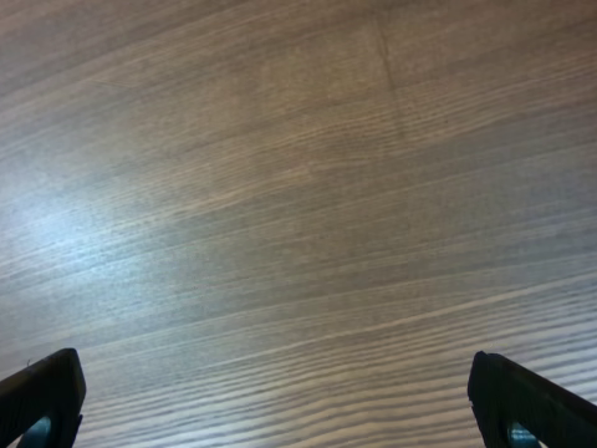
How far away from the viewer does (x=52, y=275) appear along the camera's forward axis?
339 millimetres

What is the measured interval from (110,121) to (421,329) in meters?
0.299

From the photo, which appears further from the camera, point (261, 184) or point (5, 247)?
point (5, 247)

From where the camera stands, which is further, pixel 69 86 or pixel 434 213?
pixel 69 86

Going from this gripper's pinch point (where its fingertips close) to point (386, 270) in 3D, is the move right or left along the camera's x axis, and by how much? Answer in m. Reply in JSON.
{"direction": "right", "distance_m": 0.069}

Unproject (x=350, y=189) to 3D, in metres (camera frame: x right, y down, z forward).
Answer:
(0.039, -0.026, 0.308)

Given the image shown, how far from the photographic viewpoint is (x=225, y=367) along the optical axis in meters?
0.321

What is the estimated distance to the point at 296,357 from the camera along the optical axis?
0.314m

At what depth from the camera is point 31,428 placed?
0.075 meters

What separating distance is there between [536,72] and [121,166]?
0.325 meters

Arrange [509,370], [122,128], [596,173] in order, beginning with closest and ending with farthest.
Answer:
1. [509,370]
2. [596,173]
3. [122,128]

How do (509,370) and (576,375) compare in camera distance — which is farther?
(576,375)

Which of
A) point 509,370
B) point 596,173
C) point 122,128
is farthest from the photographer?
point 122,128

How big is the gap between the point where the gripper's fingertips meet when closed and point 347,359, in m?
0.229

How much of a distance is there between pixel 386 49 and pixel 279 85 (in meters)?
0.084

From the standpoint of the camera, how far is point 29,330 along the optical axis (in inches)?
13.49

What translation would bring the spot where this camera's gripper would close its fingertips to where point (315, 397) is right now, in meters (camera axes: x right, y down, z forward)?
(0.016, 0.100, 0.218)

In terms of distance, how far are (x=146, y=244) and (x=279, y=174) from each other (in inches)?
4.89

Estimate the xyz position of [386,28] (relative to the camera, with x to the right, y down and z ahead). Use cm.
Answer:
(6.6, -14.7, 30.3)

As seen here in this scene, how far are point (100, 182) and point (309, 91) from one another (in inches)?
7.42

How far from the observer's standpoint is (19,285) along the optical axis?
343 mm

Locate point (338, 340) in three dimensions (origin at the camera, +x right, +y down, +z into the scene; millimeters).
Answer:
(31, 89, 310)

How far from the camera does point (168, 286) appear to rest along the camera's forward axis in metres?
0.326

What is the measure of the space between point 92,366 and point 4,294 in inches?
4.09

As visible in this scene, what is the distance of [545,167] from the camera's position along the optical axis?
11.45 inches

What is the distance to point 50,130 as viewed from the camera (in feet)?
1.109

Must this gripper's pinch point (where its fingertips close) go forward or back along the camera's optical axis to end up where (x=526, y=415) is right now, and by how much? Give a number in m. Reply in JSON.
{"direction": "back", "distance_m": 0.019}
